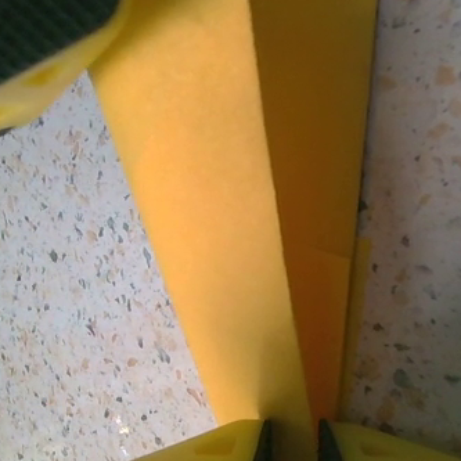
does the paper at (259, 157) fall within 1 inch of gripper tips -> No
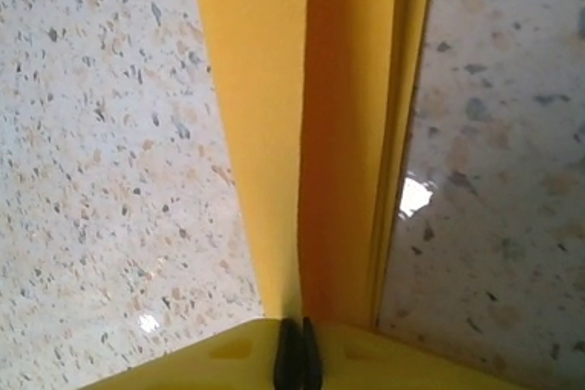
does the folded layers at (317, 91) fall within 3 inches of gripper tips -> Yes
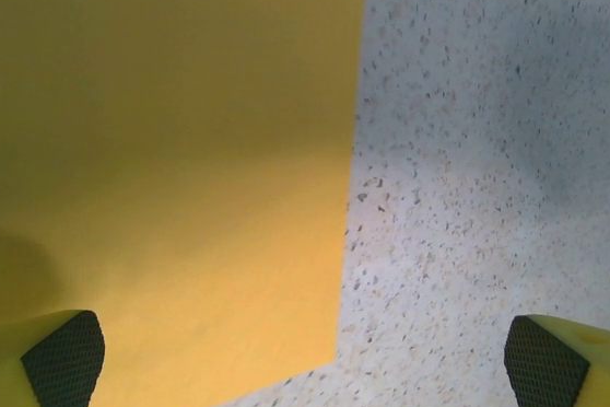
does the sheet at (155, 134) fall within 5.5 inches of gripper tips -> Yes
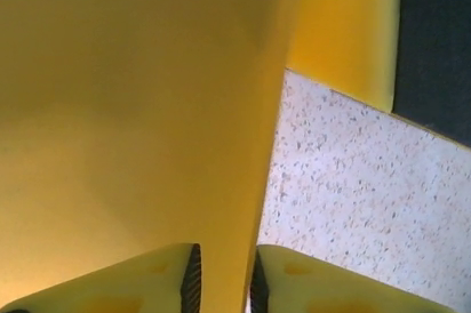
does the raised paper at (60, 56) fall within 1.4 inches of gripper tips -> No
